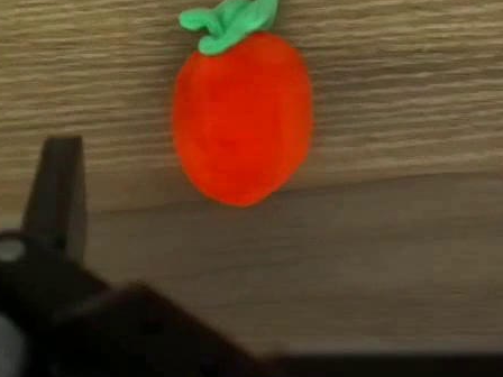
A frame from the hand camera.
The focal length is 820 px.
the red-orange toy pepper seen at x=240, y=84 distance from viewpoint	25cm
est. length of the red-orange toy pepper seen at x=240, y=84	6cm
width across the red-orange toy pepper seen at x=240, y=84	4cm
